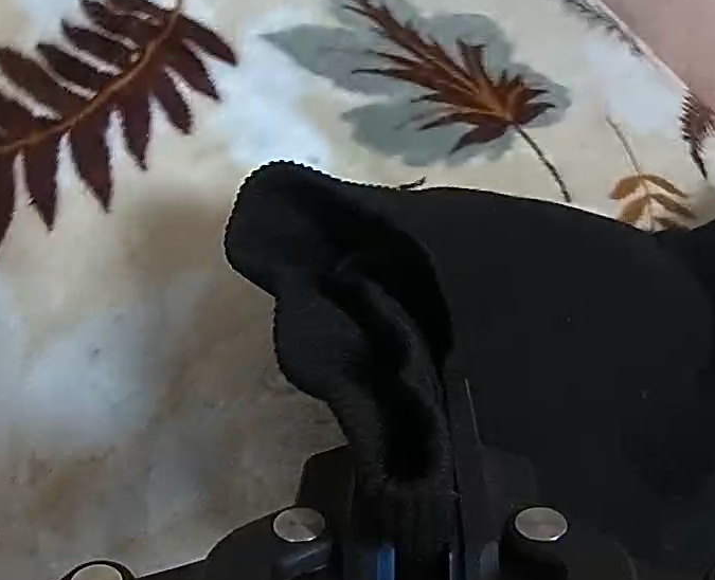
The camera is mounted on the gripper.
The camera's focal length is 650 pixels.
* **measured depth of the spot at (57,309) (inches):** 5.6
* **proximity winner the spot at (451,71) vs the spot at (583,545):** spot at (583,545)
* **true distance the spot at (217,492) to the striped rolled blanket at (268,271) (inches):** striped rolled blanket not found
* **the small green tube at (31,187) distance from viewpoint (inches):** small green tube not visible
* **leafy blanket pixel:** (19,293)
